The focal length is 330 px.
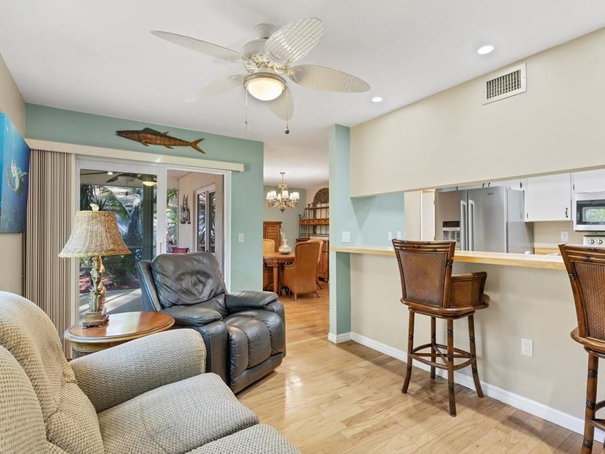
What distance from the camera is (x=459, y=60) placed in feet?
7.38

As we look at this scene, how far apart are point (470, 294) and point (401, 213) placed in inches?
86.2

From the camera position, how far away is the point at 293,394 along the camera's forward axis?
2.50 metres

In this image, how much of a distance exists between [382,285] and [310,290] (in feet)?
8.81

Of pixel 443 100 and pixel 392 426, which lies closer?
pixel 392 426

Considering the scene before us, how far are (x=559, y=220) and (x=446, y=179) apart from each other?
2.05 meters

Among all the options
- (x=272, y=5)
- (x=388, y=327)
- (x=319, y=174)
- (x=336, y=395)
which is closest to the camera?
(x=272, y=5)

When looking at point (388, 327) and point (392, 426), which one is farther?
point (388, 327)

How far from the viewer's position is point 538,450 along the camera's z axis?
181cm

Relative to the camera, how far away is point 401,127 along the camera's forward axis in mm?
3182

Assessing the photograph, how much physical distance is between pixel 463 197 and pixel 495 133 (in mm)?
1517

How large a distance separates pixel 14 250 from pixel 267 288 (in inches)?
163

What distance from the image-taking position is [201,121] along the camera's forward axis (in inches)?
141

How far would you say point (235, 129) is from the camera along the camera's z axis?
391cm

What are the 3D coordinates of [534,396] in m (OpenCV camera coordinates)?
(1.54, 1.13, 2.19)

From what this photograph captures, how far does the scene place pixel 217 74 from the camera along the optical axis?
254 cm

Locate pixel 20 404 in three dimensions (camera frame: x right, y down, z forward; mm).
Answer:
(-585, 368, 707)

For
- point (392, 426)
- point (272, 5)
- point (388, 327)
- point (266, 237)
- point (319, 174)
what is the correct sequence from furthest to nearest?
point (266, 237)
point (319, 174)
point (388, 327)
point (392, 426)
point (272, 5)

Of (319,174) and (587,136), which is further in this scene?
(319,174)

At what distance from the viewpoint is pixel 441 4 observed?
5.59ft

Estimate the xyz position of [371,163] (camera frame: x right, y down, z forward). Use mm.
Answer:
(732, -669, 3518)

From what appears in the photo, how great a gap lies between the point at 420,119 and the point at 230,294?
7.84 feet

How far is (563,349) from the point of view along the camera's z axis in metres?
2.05
